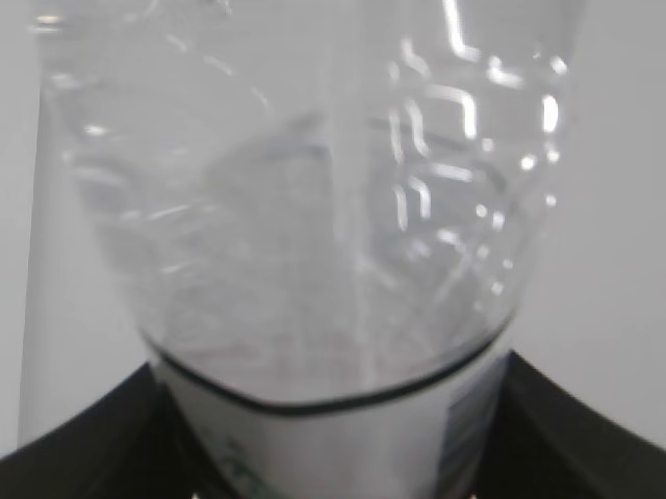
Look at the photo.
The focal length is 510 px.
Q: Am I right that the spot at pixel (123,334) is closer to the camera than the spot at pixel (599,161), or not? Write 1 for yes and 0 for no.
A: 0
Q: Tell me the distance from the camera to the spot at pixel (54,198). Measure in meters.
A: 0.553m
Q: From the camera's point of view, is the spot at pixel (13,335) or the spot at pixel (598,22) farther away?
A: The spot at pixel (13,335)
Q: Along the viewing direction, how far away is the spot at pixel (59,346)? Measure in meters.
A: 0.501m
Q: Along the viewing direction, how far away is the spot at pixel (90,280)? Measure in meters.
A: 0.523m
